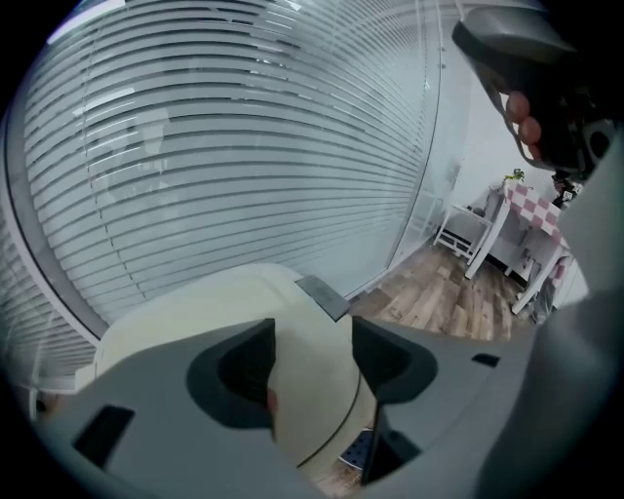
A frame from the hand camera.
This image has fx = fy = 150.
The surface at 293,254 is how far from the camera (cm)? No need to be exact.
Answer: Around 31 centimeters.
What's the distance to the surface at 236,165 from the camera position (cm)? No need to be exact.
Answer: I'd estimate 17 centimeters.
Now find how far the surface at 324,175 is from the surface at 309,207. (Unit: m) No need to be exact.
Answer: Around 0.07 meters, point to point.
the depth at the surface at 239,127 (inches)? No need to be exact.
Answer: 6 inches.
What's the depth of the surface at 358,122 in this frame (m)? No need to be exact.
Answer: I'd estimate 0.23 meters.
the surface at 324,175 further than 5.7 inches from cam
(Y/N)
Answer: Y
